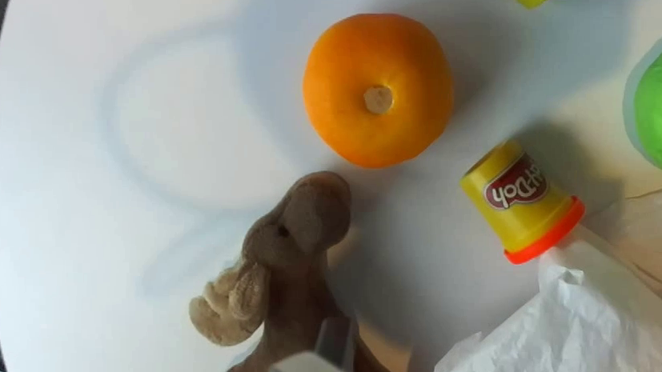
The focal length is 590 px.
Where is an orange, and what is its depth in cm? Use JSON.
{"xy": [378, 86], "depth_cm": 28.0}
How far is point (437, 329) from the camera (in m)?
0.388
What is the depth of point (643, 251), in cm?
32.4
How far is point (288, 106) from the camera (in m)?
0.338
